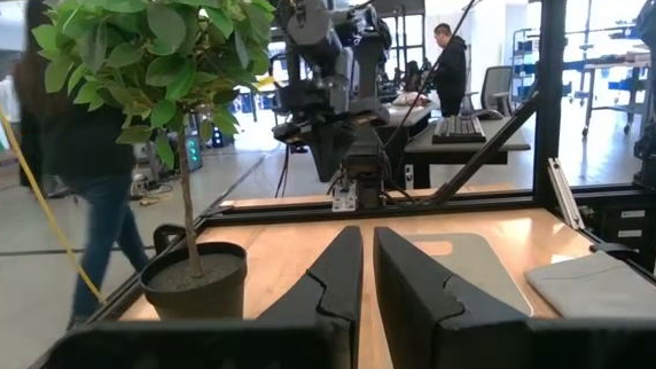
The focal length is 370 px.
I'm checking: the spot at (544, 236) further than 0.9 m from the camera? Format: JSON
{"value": false}
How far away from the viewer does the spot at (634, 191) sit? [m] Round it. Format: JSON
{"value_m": 0.74}
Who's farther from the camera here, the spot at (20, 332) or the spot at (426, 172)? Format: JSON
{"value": "spot at (20, 332)"}
